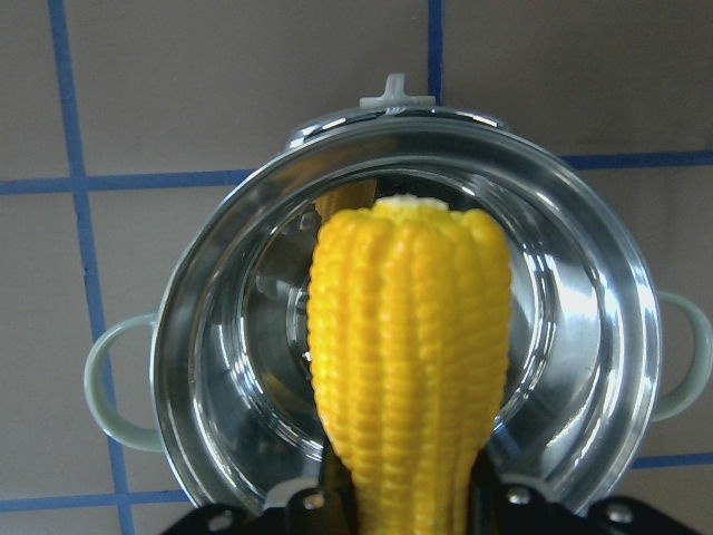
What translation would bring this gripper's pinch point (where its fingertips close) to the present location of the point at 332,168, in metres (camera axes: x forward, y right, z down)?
(0.066, -0.024, -0.101)

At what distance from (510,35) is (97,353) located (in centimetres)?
30.8

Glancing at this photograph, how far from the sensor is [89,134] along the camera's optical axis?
13.23 inches

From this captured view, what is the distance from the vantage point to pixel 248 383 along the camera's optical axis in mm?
306

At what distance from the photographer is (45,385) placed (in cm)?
37.1

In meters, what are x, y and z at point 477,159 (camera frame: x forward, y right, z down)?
(0.232, 0.052, -0.048)

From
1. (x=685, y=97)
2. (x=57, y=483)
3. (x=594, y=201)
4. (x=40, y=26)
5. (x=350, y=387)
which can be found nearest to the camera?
(x=350, y=387)

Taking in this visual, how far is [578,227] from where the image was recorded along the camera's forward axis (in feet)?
0.790

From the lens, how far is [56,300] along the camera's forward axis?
35.8 centimetres

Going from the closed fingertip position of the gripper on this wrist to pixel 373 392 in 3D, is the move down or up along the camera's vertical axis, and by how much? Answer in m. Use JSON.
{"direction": "up", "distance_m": 0.030}

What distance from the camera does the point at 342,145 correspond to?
0.221m

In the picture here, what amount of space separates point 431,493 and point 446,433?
0.016 metres

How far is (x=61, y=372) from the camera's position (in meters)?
0.369

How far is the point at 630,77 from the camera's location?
1.133ft

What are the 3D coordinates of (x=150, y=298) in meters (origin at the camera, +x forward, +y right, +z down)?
(0.361, -0.147, 0.022)

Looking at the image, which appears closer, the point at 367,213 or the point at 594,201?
the point at 367,213

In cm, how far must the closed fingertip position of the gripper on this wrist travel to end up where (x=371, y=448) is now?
4.4

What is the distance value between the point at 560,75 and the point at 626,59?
4.5 centimetres

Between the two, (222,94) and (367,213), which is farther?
(222,94)

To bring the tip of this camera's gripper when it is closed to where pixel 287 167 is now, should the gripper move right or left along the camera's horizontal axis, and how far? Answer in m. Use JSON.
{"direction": "left", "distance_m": 0.043}

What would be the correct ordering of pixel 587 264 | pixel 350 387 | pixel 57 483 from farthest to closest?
pixel 57 483
pixel 587 264
pixel 350 387

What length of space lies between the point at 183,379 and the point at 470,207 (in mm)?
181

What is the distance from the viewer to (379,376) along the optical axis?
0.383 feet

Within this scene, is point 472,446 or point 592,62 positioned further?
point 592,62

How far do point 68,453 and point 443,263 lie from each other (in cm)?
38.4

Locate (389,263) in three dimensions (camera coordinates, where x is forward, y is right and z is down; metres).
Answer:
(0.114, 0.006, -0.001)

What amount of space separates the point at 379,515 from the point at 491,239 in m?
0.072
